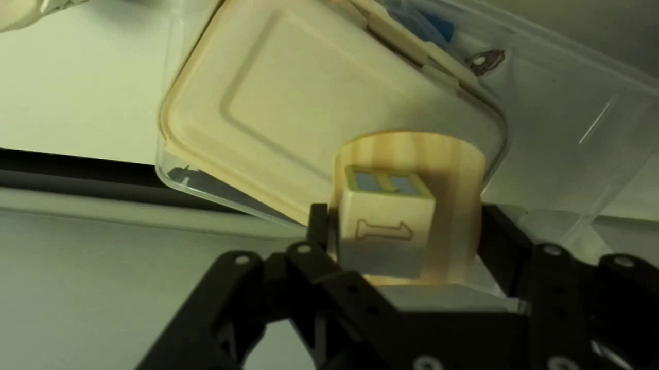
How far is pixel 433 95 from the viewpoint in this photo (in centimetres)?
24.4

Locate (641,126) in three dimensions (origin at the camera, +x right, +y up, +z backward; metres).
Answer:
(0.281, 0.055, -0.344)

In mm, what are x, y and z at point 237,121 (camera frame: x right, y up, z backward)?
(-60, 42, -241)

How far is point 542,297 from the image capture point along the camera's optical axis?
0.300ft

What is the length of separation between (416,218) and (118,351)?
12.48 inches

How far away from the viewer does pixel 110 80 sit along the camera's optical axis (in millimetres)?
383

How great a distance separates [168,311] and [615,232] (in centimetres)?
45.7

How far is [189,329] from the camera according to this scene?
0.086 meters

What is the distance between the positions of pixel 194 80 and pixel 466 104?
17.5 cm

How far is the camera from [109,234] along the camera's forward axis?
0.453m

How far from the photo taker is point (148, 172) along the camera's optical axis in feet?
1.461

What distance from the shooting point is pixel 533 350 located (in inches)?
2.87

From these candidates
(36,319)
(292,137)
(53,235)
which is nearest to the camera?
(292,137)

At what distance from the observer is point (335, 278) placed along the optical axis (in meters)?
0.098

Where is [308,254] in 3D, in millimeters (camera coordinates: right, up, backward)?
(-8, -21, -118)

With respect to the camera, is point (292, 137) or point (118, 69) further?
point (118, 69)

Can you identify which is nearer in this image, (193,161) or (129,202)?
(193,161)

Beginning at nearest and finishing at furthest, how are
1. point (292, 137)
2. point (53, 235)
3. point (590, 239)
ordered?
point (292, 137)
point (590, 239)
point (53, 235)

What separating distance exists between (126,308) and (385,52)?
333 mm

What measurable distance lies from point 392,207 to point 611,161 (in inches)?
13.22

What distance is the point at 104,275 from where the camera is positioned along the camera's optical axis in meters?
0.397

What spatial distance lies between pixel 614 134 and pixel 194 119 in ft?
1.204
